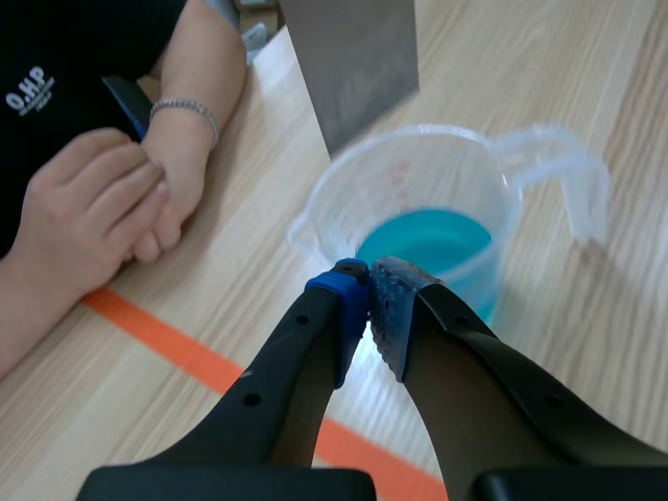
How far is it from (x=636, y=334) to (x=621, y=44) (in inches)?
9.77

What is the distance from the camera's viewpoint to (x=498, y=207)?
18.9 centimetres

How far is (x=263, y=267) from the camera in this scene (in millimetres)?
297

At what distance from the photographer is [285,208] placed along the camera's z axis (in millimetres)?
326

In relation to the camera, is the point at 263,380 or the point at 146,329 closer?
the point at 263,380

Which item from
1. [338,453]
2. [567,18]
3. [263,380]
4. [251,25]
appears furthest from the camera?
[251,25]

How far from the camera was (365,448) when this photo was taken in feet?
0.672

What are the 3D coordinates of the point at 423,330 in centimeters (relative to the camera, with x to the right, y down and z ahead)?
(2.0, 1.7, 9.6)

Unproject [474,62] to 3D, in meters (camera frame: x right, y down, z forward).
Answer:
(0.122, -0.174, 0.360)

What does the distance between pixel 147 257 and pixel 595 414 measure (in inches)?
12.87

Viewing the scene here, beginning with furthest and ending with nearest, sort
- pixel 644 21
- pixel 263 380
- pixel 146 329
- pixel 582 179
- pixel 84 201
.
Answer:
pixel 644 21
pixel 146 329
pixel 84 201
pixel 582 179
pixel 263 380

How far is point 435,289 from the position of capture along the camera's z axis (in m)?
0.099

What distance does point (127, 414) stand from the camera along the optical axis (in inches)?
10.27

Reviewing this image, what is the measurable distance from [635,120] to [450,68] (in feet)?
0.513

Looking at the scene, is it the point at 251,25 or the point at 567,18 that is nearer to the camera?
the point at 567,18

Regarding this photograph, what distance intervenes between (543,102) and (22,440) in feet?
1.444

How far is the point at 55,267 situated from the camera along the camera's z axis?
29.8 centimetres

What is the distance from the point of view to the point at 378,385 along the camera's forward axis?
0.221m

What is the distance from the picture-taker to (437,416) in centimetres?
9.3

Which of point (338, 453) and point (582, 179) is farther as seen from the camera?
point (338, 453)

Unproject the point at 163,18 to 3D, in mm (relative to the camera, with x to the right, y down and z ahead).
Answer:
(-192, -267, 450)

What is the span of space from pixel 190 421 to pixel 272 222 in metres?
0.152

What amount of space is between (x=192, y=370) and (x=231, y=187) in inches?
6.58
